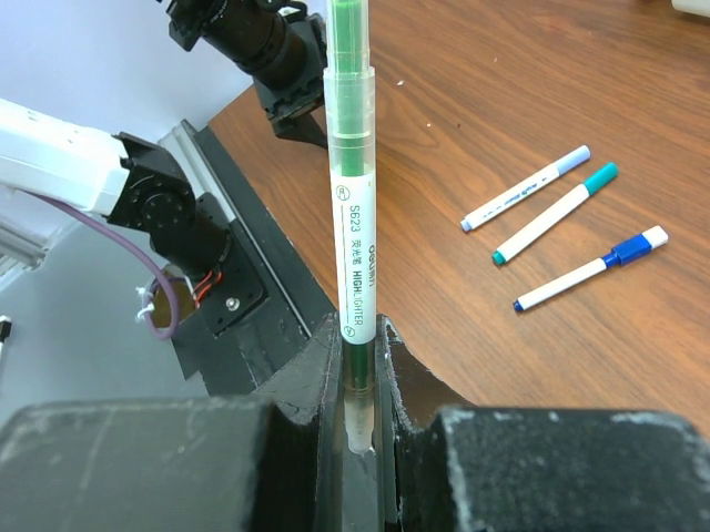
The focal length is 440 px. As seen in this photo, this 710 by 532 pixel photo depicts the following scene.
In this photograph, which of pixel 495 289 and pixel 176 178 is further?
pixel 176 178

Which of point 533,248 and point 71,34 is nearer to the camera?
point 533,248

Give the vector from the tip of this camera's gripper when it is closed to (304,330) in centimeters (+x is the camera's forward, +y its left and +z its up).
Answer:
(25.8, 5.4, -3.6)

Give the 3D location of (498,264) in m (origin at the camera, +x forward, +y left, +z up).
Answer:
(0.360, -0.111, 0.007)

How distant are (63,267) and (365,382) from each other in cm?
65.6

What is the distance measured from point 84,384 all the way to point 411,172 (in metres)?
0.431

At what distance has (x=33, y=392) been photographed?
1.693 ft

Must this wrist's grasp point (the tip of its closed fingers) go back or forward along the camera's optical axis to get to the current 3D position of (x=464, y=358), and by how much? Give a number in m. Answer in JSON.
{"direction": "forward", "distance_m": 0.187}

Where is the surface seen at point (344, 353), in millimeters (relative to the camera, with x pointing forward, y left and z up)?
(118, 5, -22)

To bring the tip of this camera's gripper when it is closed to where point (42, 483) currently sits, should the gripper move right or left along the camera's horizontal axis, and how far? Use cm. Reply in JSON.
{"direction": "left", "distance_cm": 2.1}

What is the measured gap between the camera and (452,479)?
3.1 centimetres

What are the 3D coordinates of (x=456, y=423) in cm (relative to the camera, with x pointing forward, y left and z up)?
(3.3, -0.7, -1.2)

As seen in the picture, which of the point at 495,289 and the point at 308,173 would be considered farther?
the point at 308,173

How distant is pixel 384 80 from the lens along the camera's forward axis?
1.739 feet

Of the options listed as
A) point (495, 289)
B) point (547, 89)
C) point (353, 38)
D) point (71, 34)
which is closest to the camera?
point (353, 38)

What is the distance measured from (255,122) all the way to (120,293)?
0.286 metres

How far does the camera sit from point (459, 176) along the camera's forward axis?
0.418 m

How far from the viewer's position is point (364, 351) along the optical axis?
121mm

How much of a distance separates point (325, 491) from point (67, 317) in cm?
62.5

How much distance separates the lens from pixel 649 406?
0.275 meters

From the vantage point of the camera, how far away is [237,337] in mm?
429

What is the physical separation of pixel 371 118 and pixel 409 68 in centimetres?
48.4

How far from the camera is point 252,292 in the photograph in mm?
444

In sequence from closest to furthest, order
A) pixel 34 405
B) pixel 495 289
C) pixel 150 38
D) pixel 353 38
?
pixel 353 38 < pixel 495 289 < pixel 34 405 < pixel 150 38

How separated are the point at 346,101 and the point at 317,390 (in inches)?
2.24

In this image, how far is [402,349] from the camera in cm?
11.0

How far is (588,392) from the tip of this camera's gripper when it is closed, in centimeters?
21.8
